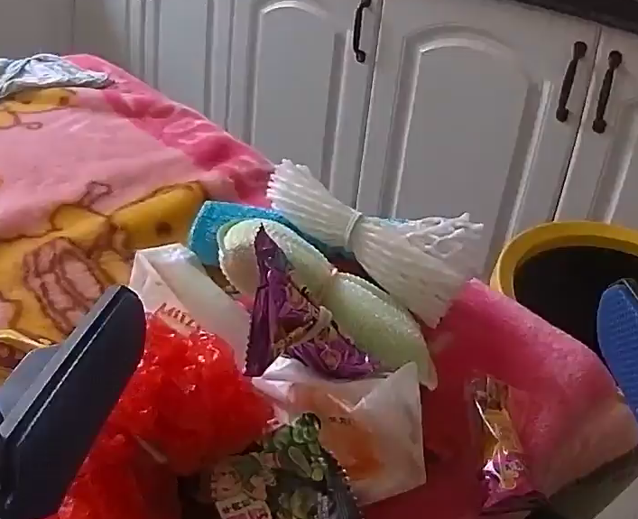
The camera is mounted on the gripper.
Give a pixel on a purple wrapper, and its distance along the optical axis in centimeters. (292, 319), 24 cm
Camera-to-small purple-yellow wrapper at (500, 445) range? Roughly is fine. Somewhere near 26 cm.
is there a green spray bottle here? No.
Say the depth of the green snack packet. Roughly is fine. 21 cm, roughly.
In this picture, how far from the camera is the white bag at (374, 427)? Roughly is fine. That's 21 cm.
